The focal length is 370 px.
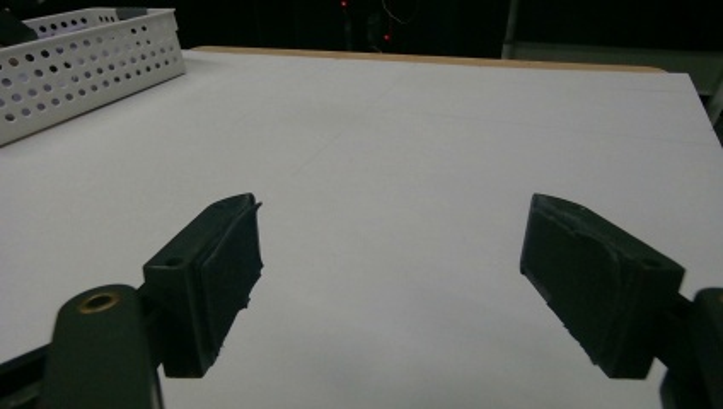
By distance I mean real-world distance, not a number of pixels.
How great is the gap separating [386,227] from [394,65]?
1.190 feet

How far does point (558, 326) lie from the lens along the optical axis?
0.616ft

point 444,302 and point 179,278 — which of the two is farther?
point 444,302

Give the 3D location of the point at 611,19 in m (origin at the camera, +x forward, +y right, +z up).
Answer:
(1.725, 1.175, 0.867)

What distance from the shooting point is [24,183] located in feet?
1.09

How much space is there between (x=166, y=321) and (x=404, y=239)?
0.19 metres

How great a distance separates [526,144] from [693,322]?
0.30m

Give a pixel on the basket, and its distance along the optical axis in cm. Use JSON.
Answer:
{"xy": [87, 70], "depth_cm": 44.6}

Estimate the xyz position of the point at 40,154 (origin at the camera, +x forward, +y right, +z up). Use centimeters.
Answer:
(37.6, -32.8, 5.1)

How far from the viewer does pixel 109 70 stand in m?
0.47

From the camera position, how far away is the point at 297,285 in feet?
0.72

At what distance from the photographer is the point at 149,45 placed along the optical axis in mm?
508

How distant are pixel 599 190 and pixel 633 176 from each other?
3.9 cm

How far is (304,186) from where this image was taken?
30.2cm

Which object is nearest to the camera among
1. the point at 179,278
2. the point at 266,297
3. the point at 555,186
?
the point at 179,278

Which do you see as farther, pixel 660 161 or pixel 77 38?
pixel 77 38

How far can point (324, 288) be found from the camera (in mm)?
216

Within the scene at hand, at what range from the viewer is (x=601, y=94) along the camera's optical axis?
0.42 metres
